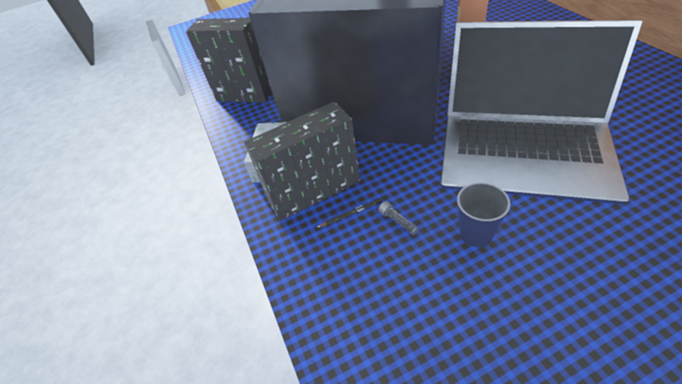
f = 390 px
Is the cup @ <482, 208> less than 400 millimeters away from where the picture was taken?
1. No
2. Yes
1.
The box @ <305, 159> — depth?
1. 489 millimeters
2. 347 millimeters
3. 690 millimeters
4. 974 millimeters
3.
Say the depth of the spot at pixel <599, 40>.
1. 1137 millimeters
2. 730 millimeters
2.
